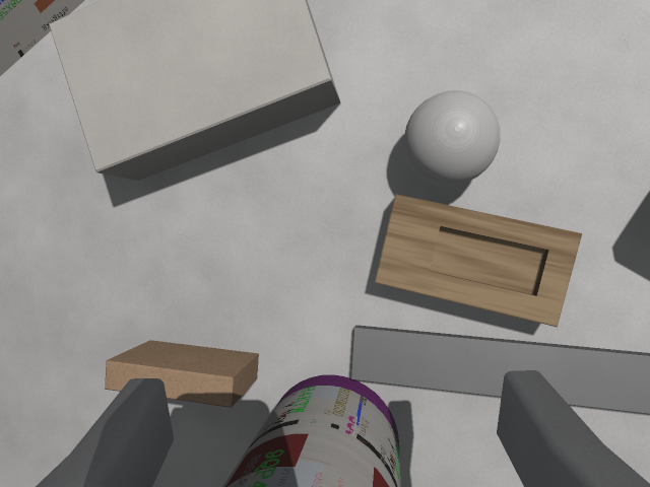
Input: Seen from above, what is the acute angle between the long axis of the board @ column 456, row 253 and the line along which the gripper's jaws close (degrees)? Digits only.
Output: 14
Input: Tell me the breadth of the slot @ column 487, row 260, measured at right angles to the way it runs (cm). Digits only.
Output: 2.1
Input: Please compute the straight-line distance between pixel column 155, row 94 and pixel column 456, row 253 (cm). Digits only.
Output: 15.2
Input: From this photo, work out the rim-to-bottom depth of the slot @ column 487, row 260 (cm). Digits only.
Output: 0.4
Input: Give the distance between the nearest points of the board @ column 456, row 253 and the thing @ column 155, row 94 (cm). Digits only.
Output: 5.3
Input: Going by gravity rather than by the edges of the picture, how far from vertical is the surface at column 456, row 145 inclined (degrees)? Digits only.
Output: 70
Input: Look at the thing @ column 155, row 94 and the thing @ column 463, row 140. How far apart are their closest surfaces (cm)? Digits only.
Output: 3.5
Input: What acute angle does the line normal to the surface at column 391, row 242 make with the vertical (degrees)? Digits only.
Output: 0
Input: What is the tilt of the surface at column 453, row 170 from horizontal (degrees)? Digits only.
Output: 52
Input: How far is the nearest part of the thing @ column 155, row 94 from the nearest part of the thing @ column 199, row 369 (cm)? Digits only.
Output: 8.6
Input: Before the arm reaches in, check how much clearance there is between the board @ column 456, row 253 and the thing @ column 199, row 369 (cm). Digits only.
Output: 7.2
